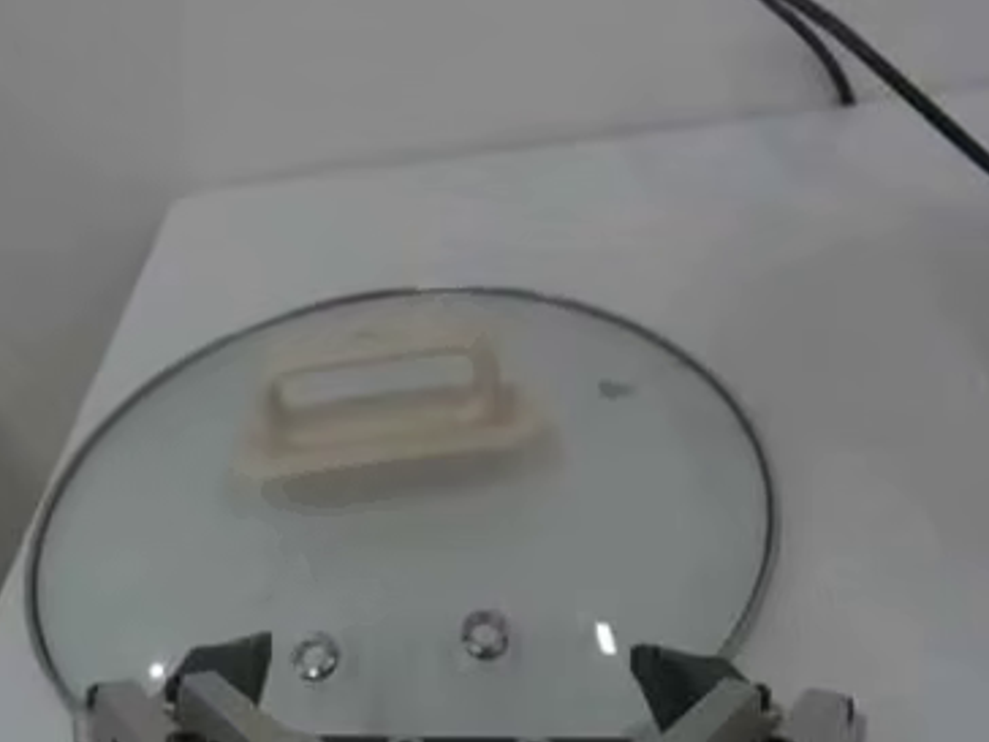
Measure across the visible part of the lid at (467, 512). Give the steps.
Physical span ≈ 28.0 cm
Edge pixels: (42, 512), (772, 512)
Span in pixels = 772 - 42 = 730 px
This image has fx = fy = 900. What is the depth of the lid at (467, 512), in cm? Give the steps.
Depth = focal length · physical span / span in pixels = 900 · 28.0 / 730 = 34.5 cm
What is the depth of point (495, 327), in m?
0.42
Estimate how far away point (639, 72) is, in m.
0.57
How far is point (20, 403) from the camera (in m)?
0.70
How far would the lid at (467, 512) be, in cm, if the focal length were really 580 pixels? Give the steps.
Depth = focal length · physical span / span in pixels = 580 · 28.0 / 730 = 22.2 cm
